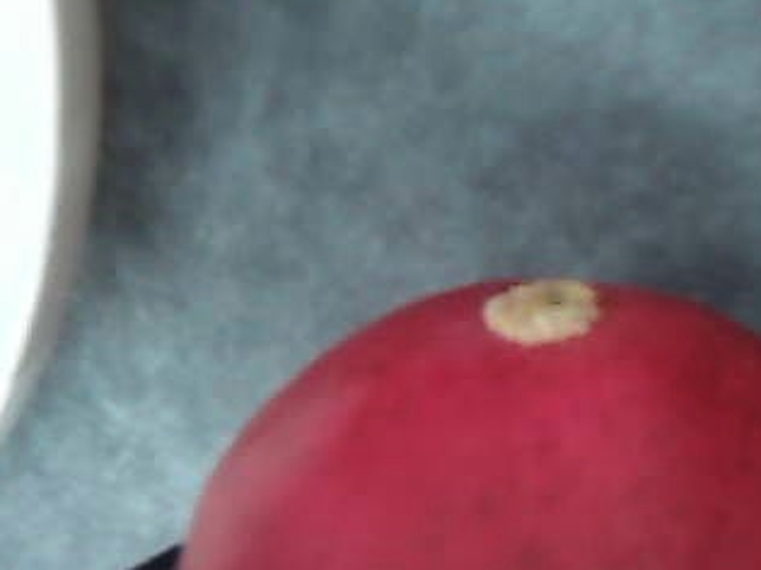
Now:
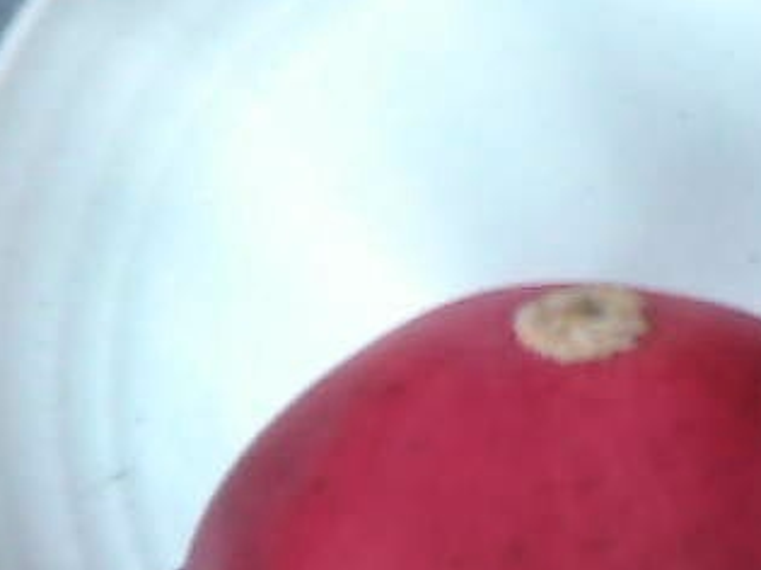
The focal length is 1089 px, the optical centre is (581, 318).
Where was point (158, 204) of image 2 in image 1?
out of view
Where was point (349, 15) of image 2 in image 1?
out of view
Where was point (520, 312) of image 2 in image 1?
moved
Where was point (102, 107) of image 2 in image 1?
out of view
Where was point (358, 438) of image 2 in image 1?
moved
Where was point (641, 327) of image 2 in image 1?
moved
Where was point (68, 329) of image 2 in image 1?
out of view
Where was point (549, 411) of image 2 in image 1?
moved
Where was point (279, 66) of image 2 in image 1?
out of view
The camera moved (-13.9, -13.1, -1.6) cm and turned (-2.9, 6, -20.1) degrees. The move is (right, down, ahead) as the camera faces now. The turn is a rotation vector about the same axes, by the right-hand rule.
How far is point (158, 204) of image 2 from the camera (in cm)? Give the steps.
In image 1: out of view, so can't triangulate
Depth by eye ~ 17.7 cm
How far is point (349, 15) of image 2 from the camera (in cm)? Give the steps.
In image 1: out of view, so can't triangulate
Depth by eye ~ 17.3 cm
